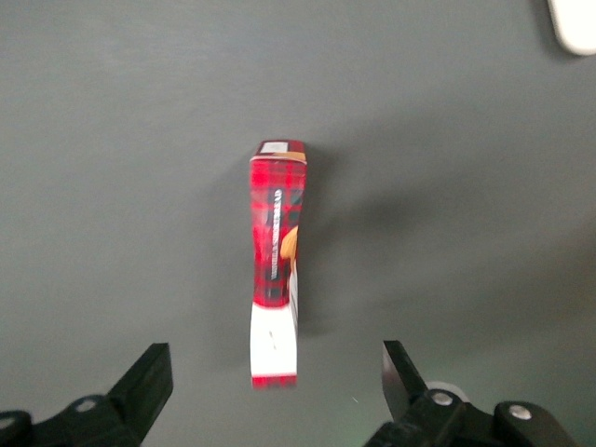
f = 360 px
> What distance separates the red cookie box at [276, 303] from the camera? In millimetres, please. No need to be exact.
293
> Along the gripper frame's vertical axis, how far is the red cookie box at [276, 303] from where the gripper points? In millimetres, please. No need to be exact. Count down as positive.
29
